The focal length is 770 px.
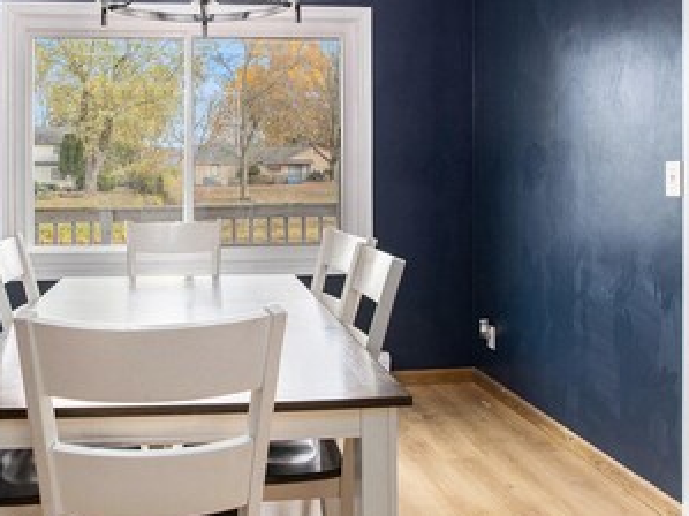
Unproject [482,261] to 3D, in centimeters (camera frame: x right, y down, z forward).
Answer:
(74, 1, 441)

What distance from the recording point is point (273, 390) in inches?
52.5

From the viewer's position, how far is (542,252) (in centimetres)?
374

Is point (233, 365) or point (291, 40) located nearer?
point (233, 365)

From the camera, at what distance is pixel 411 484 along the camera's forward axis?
306 centimetres

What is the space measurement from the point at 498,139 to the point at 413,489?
1938 mm

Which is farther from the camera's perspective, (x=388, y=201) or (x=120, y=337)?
(x=388, y=201)

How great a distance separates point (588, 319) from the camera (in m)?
3.39

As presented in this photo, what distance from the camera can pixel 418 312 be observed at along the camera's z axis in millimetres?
4463

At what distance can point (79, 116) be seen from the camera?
4.00 metres

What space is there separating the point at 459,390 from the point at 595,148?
5.54 ft

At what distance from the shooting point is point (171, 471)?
129cm

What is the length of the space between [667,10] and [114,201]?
276cm

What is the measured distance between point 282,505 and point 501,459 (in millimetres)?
1046

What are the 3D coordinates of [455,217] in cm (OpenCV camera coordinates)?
(61, -24, 449)

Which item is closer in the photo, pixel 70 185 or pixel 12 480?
pixel 12 480

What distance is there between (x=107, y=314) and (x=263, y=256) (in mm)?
2078

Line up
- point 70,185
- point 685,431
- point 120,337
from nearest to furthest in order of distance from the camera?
point 120,337 → point 685,431 → point 70,185

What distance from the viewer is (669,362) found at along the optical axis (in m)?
2.88

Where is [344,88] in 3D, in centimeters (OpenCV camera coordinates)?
(-1, -95, 429)

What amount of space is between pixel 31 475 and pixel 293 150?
2819mm

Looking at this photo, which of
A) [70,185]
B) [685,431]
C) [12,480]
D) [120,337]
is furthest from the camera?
[70,185]

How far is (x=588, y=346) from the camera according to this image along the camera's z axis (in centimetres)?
340
